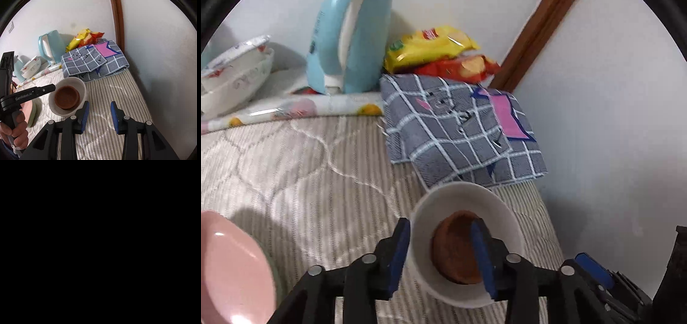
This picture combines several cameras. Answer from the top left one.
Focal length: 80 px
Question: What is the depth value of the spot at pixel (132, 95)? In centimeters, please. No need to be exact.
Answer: Somewhere near 22 centimeters.

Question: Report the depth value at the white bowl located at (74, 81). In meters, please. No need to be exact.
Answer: It's roughly 0.23 meters from the lens.

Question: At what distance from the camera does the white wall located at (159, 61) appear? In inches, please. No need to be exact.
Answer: Roughly 8 inches from the viewpoint.

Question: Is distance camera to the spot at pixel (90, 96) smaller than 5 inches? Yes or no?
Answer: no

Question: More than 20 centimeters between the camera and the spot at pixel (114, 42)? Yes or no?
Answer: yes

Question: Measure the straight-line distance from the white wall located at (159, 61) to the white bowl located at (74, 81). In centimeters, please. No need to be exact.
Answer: About 32 centimeters.

